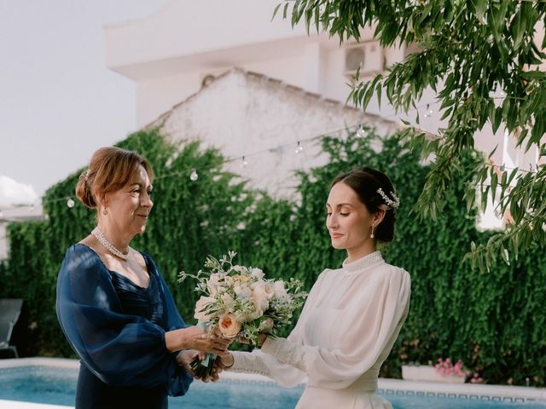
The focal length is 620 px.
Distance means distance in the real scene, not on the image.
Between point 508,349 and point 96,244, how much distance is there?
611 centimetres

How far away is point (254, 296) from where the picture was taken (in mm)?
2092

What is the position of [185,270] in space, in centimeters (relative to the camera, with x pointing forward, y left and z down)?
(902, 127, 96)

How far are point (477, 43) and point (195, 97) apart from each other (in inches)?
314

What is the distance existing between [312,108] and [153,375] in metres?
7.16

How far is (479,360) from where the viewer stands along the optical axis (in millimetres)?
7328

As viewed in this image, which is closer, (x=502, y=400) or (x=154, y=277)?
(x=154, y=277)

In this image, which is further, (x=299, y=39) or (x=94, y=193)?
(x=299, y=39)

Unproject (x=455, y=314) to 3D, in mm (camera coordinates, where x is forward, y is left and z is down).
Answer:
(7398, -2169, 1316)

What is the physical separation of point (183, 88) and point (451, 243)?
23.3 ft

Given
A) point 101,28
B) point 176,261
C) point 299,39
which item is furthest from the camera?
point 101,28

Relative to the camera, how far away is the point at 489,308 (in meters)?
7.22

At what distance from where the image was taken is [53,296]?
9.88 meters

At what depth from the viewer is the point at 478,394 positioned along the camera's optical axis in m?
6.98

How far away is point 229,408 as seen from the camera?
7.15 m

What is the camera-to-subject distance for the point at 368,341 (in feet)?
6.91

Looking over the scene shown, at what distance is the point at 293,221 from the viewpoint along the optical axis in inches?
325

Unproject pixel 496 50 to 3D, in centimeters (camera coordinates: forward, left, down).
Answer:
(199, -72, -49)

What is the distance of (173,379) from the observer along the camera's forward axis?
245 centimetres

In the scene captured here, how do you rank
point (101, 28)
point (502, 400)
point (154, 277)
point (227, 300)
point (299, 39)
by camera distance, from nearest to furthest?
point (227, 300) < point (154, 277) < point (502, 400) < point (299, 39) < point (101, 28)

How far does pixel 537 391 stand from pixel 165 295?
5607 mm

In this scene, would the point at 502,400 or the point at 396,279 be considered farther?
the point at 502,400

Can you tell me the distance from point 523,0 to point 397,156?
6.36 m
